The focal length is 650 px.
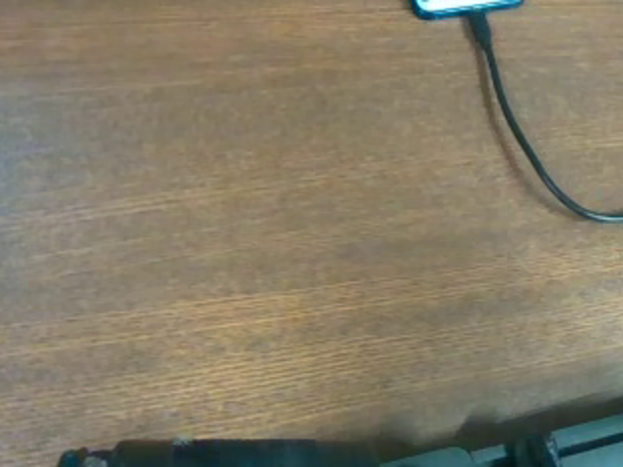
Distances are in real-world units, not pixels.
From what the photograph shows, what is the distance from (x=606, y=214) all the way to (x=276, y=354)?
0.663 ft

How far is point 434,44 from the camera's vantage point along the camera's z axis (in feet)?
1.27

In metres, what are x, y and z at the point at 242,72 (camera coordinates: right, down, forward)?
(-0.036, -0.088, 0.375)

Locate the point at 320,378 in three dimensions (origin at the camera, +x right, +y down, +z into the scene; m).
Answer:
(0.005, 0.071, 0.320)

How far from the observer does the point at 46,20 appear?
1.247ft

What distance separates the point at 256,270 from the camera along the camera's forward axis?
33.7cm

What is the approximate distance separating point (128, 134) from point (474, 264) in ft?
0.63

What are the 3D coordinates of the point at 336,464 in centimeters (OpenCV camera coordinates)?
(0.7, 5.9, 16.7)

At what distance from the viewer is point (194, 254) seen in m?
0.34

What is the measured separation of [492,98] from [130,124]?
0.657 ft

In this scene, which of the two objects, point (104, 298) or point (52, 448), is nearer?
point (52, 448)

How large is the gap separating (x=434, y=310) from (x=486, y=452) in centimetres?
7.7

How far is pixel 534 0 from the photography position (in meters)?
0.40

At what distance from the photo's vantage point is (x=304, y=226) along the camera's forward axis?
1.135 feet

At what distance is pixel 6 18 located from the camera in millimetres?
379

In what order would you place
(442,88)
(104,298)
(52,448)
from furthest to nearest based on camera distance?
(442,88) → (104,298) → (52,448)

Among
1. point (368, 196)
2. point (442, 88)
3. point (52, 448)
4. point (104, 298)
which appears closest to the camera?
point (52, 448)

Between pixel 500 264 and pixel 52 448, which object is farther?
pixel 500 264

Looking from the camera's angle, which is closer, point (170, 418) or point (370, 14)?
point (170, 418)

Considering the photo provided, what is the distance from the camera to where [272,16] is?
0.39 meters

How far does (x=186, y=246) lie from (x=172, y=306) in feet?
0.10

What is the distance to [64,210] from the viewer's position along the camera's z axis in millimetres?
344

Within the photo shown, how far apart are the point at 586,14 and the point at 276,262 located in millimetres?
260
